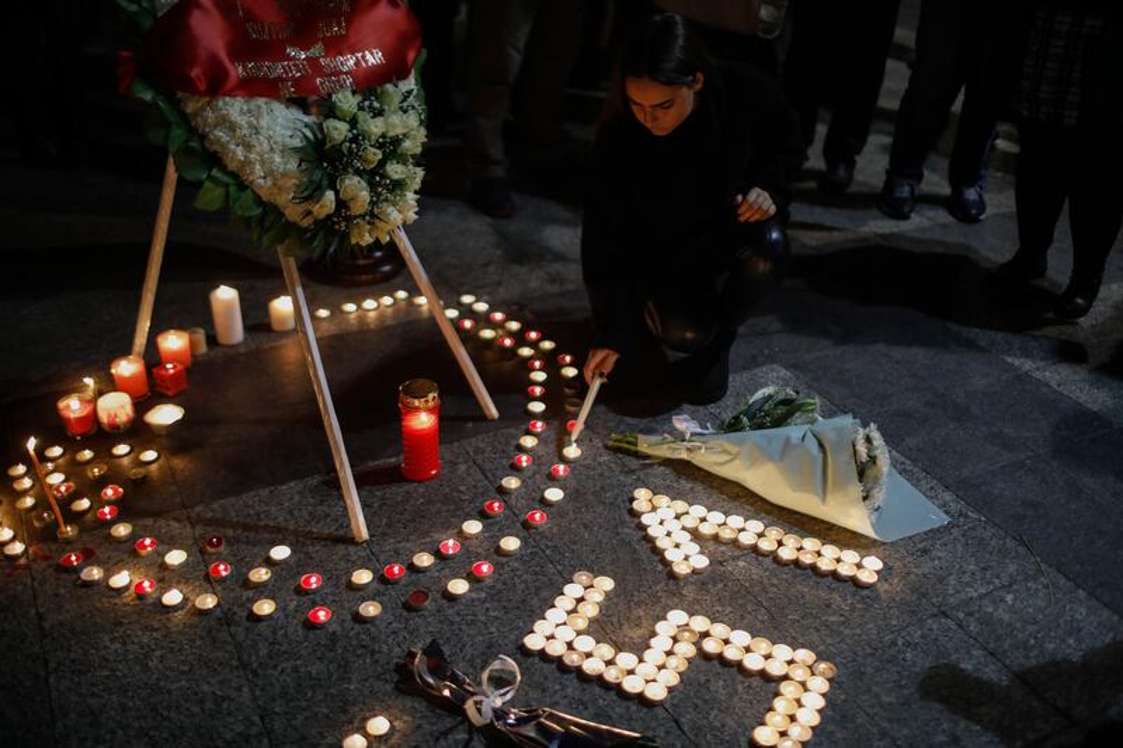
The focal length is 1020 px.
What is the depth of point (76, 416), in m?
2.99
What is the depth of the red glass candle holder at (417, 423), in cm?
280.1
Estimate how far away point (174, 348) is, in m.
3.27
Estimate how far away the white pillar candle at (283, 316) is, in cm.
359.2
